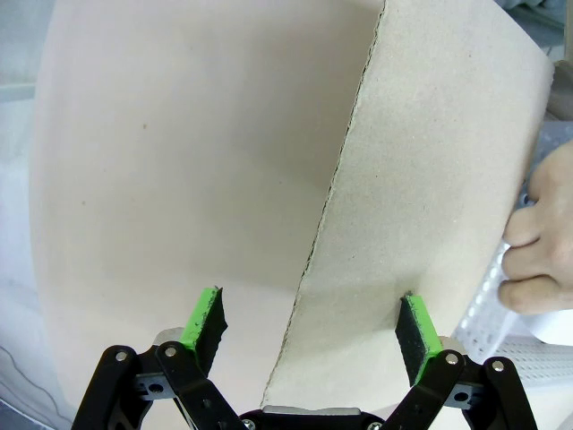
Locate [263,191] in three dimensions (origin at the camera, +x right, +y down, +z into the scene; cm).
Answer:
(-1.8, -2.3, 25.9)

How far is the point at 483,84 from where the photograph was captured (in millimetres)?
109

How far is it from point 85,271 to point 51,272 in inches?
2.10

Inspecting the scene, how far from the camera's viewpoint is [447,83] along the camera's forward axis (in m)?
0.103

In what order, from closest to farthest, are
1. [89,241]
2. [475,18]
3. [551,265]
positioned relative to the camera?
[475,18]
[551,265]
[89,241]

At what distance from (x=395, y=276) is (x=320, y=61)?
168mm

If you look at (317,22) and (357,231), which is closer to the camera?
(357,231)

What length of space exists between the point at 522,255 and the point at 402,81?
11.8 centimetres

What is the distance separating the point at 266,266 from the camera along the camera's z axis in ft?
0.927

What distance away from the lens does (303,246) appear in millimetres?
276

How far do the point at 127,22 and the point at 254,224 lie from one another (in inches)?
7.96

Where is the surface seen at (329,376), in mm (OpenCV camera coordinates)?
(22, 79, 151)

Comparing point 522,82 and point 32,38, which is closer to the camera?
point 522,82

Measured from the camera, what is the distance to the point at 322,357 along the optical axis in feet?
0.468

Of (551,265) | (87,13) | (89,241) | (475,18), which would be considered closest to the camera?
(475,18)

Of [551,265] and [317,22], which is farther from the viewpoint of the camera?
[317,22]

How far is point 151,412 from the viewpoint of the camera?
0.362 metres

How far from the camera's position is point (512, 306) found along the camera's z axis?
149mm

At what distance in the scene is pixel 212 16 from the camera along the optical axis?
209 mm

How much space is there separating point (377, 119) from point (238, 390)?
34.5 centimetres

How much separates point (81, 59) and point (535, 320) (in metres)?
0.397

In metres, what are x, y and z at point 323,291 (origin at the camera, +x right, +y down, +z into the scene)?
(0.015, 0.029, 0.127)

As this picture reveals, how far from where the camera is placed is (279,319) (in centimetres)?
30.4
